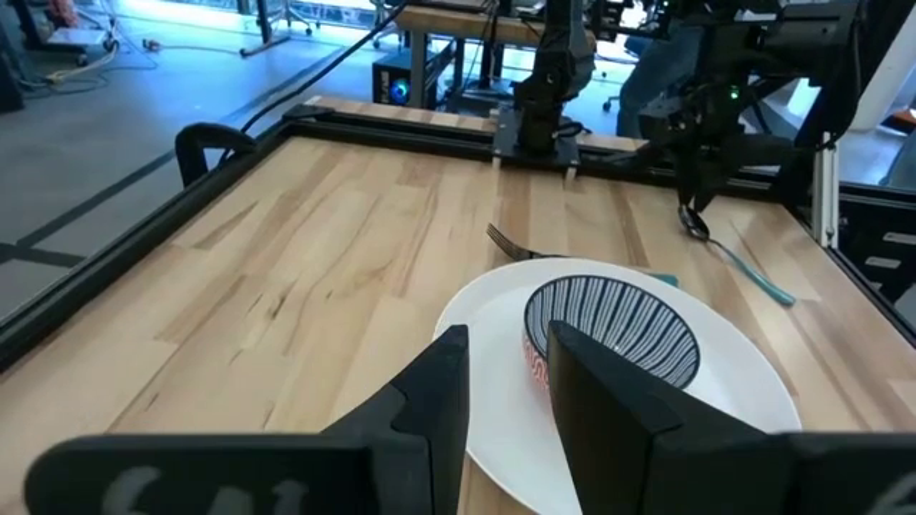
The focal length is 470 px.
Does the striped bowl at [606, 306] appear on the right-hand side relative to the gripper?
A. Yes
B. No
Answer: A
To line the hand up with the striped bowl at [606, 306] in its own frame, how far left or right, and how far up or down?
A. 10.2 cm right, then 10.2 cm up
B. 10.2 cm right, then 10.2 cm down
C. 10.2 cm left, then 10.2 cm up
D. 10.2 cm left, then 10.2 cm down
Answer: B
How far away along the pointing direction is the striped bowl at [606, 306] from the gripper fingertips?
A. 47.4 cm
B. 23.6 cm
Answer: B
